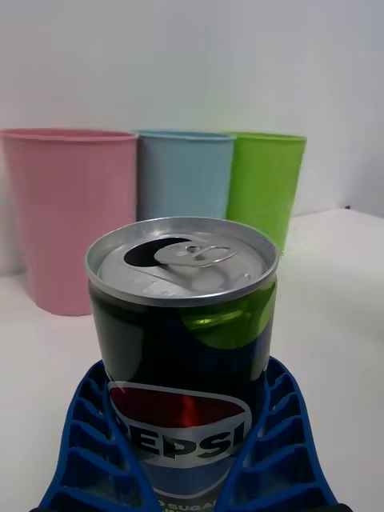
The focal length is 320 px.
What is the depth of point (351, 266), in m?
0.601
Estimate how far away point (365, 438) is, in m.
0.275
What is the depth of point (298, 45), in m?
0.647
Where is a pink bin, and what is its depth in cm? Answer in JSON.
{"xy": [62, 194], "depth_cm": 34.2}
